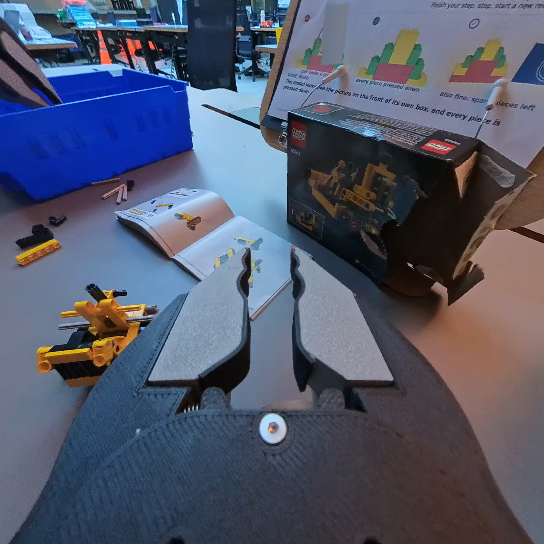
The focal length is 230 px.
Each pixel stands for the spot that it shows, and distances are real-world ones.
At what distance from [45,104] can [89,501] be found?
1.784 feet

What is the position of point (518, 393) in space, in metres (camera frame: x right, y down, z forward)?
(0.176, 0.087, 0.163)

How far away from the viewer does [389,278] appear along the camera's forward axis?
23.0 centimetres

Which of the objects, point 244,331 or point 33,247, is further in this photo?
point 33,247

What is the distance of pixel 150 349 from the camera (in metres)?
0.071

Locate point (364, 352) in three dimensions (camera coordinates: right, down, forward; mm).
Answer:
(29, 25, 72)

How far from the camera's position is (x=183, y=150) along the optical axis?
0.439m

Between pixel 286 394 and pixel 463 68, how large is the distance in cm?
30.3

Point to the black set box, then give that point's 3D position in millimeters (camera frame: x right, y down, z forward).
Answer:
(368, 191), at (78, -65, 184)

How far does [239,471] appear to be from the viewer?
0.044 meters

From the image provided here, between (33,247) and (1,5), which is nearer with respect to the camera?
(33,247)

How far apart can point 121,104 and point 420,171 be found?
15.58 inches

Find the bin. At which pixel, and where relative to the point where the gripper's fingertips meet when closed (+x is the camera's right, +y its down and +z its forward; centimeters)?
(97,132), offset (-24.6, -18.2, 16.9)

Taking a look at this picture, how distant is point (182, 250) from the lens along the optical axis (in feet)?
0.834

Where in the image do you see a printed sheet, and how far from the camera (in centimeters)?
(412, 59), 21.4 centimeters

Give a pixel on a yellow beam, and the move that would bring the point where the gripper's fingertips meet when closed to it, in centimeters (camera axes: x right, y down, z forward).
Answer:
(38, 252), offset (-25.1, -0.7, 9.3)

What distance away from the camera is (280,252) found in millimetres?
255

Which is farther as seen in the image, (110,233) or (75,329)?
(110,233)

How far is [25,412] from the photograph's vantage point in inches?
6.01

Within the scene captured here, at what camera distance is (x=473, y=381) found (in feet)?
0.551

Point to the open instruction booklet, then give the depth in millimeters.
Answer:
[200, 226], 271 millimeters

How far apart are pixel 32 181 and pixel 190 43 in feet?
5.492
